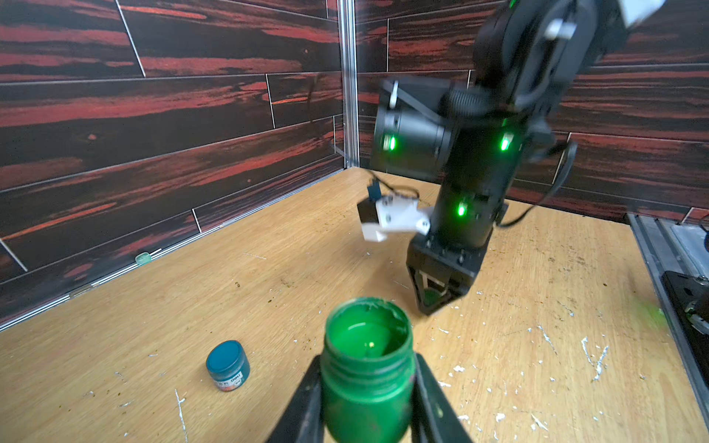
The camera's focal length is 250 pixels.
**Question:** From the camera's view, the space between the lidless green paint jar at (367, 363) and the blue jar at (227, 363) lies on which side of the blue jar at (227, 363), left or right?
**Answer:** right

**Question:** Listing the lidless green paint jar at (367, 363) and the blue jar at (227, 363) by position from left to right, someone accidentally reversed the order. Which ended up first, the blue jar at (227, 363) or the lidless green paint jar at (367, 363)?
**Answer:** the lidless green paint jar

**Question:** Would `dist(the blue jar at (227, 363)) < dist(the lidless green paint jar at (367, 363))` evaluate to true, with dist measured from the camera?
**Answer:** no

